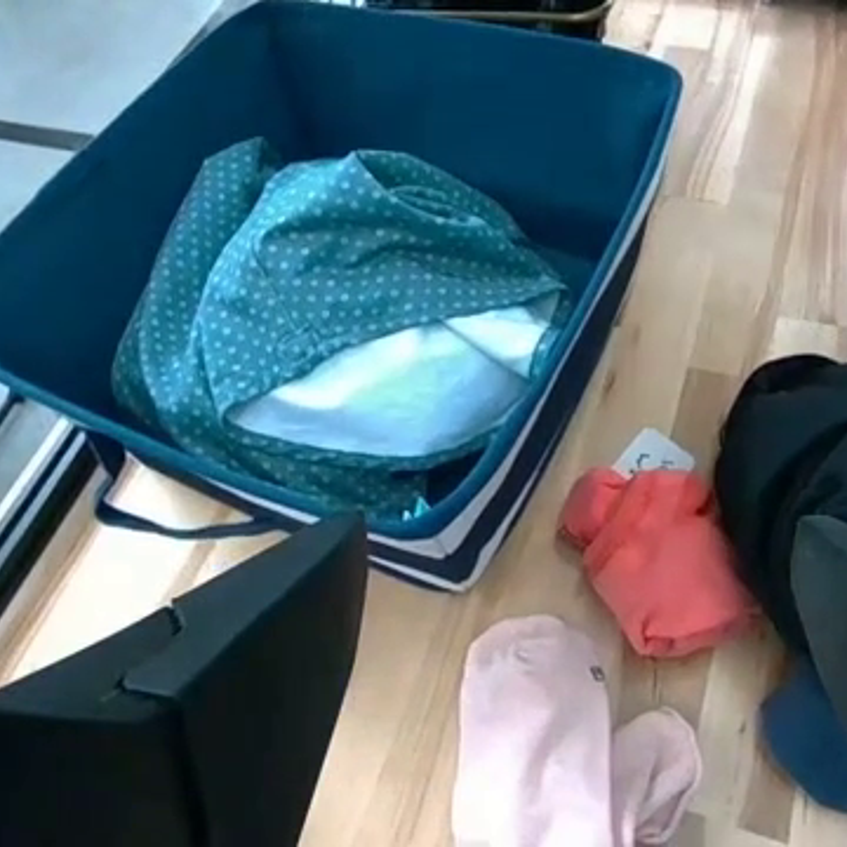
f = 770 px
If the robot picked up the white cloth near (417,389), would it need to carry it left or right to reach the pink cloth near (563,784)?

Right.

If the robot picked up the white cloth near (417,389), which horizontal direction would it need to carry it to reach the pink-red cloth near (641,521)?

Right.

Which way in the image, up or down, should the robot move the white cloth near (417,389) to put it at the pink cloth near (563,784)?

Down.

